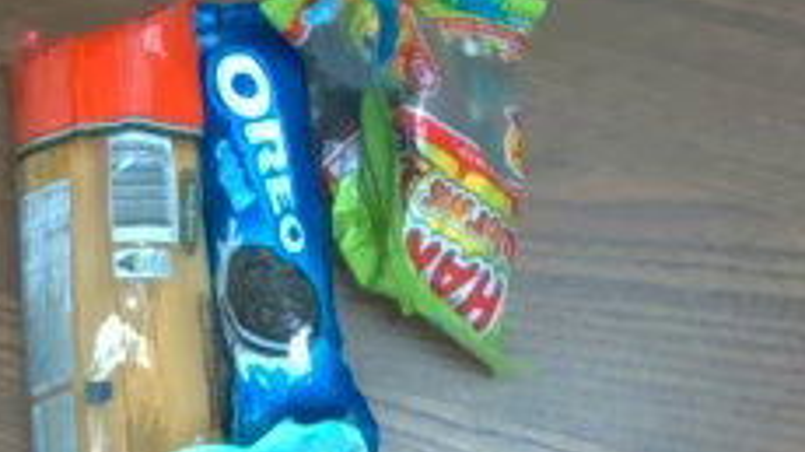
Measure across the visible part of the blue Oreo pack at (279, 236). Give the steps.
Real size ≈ 17.3 cm
Edges: (251, 6), (303, 423)
Apparent size = √((303 − 251)² + (423 − 6)²) = 420 px
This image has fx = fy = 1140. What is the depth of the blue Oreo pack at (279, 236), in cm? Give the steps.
Depth = focal length × real size / apparent size = 1140 × 17.3 / 420 = 47.0 cm
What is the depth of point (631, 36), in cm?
50.9
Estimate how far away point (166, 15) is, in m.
0.46
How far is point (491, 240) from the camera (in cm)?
44.1
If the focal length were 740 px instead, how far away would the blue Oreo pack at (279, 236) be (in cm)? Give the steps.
Depth = focal length × real size / apparent size = 740 × 17.3 / 420 = 30.5 cm
